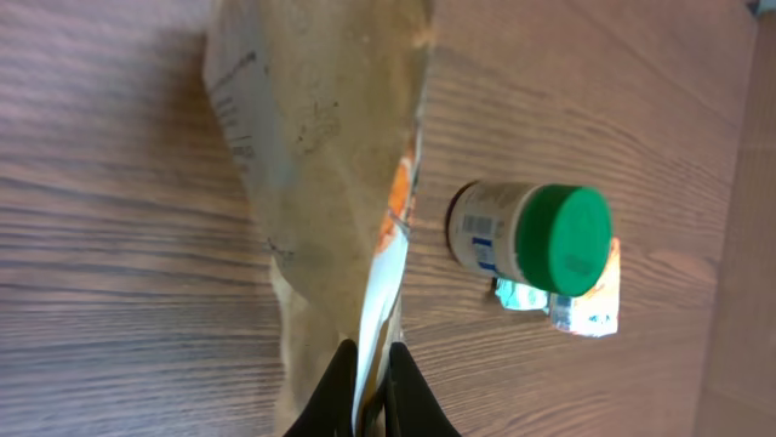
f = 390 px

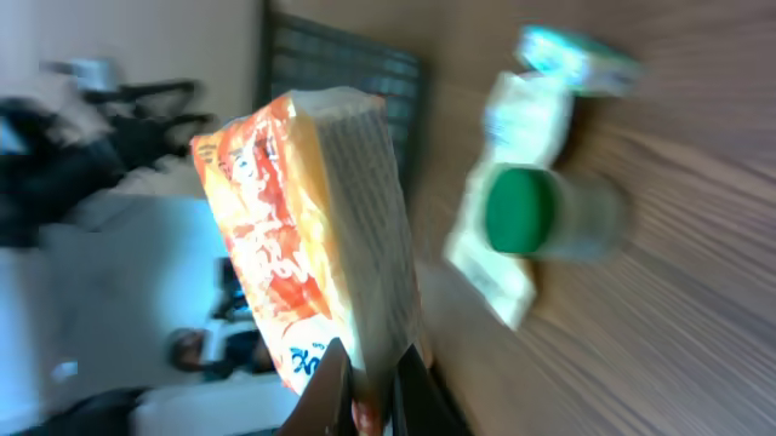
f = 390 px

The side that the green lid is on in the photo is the right.
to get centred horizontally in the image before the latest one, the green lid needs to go left.
